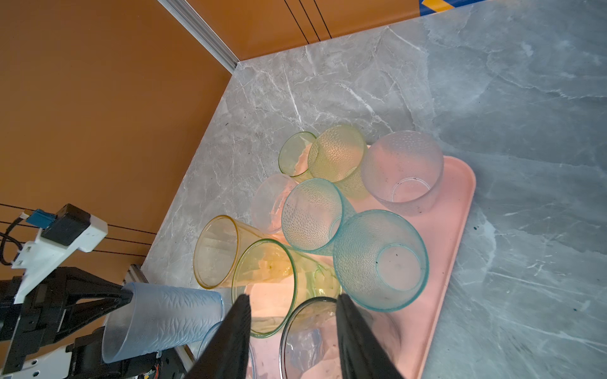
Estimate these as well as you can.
<question>What left-right and up-down translation of the end effector aligns it with the smoky grey translucent tumbler near 169,316, leaving depth alone in centimetres?</question>
<answer>Move the gripper 17.9 cm left and 19.9 cm down.</answer>
<question>Is the gripper more to the left than the salmon-pink tray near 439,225 is? True or false?</question>
<answer>true</answer>
<question>camera to the salmon-pink tray distance pls
[centimetres]</question>
<answer>The salmon-pink tray sits about 26.2 cm away.</answer>
